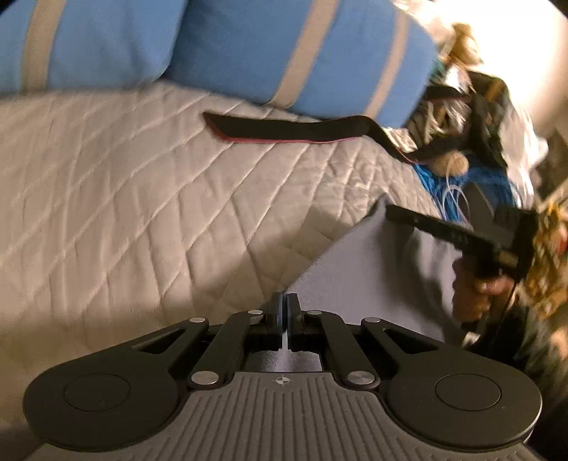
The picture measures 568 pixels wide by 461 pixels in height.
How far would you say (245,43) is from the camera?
305 mm

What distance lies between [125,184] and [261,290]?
0.16m

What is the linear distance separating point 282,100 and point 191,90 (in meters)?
0.16

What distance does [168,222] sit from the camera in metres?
0.21

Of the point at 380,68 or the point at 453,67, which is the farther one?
the point at 453,67

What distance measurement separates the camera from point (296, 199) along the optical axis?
0.33 metres

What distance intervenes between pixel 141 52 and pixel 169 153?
0.16 meters

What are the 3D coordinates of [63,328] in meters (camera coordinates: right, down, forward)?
(-0.150, 0.062, 0.127)

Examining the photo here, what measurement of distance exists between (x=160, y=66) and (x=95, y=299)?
1.006 feet

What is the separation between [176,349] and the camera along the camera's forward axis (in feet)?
0.24

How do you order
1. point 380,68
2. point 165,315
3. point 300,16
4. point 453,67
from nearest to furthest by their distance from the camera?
point 165,315, point 300,16, point 380,68, point 453,67

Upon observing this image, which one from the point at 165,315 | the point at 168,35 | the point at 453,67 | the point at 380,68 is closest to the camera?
the point at 165,315

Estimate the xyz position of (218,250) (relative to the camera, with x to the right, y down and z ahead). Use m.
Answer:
(-0.056, 0.010, 0.229)

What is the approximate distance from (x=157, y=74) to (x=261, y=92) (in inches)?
6.74

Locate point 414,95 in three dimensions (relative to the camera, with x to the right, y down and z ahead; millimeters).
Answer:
(337, -363, 535)

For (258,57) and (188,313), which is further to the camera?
(258,57)

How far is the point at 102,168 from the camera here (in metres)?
0.20

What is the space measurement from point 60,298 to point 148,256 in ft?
0.26

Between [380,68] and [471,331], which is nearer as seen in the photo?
[471,331]

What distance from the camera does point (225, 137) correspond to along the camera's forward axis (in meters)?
0.32

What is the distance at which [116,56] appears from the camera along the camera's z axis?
0.22 metres

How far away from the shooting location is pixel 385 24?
14.32 inches

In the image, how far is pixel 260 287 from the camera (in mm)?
234
